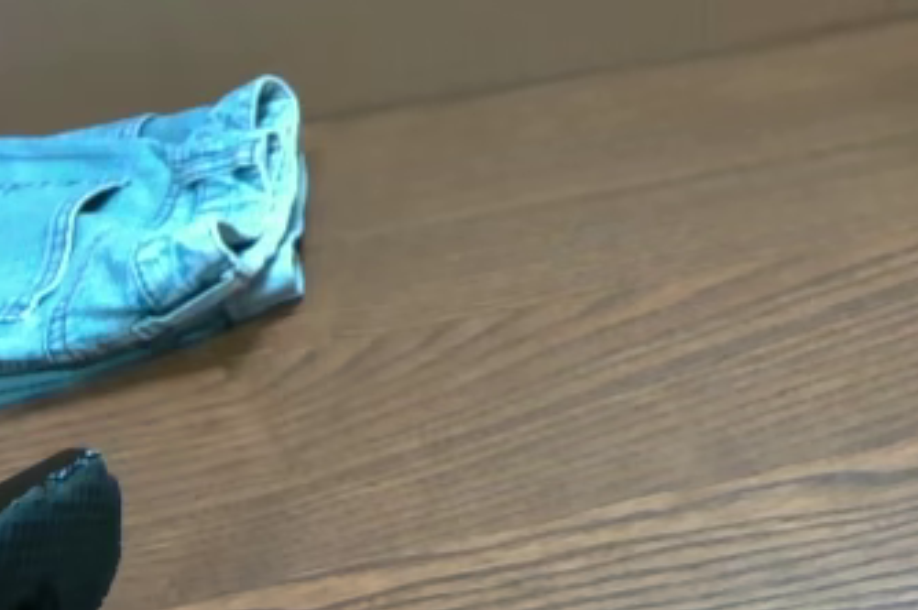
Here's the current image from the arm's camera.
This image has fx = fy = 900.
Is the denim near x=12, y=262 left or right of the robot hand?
left
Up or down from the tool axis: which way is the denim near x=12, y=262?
down
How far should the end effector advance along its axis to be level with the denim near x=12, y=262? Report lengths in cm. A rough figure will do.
~29 cm
